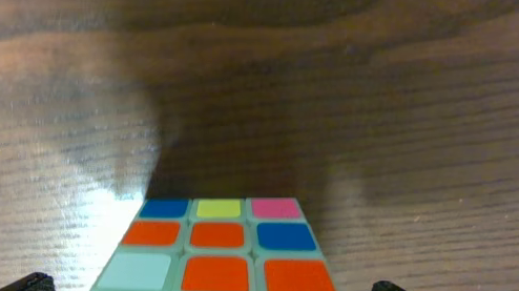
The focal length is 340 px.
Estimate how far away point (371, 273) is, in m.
0.13
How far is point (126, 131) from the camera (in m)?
0.12
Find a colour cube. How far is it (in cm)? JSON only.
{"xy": [218, 281], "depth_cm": 7.9}
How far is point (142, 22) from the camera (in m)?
0.11
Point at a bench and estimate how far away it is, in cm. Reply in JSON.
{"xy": [34, 97], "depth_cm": 11.7}
